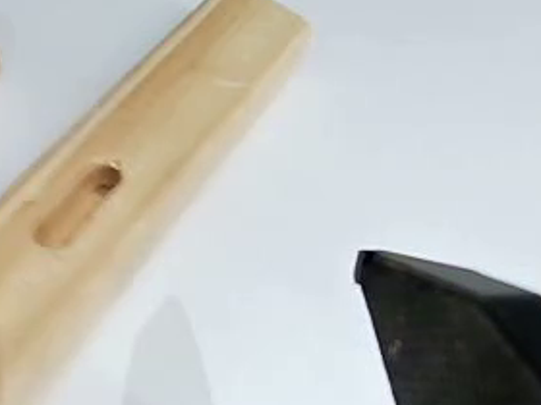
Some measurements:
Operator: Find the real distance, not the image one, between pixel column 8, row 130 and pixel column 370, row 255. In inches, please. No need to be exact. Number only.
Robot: 5
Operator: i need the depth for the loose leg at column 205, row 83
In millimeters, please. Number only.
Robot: 187
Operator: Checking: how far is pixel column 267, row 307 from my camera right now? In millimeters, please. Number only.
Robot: 165
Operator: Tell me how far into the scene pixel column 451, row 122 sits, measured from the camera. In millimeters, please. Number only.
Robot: 230
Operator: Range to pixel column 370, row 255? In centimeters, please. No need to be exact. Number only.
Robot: 10
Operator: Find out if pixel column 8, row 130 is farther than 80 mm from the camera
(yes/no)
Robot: yes
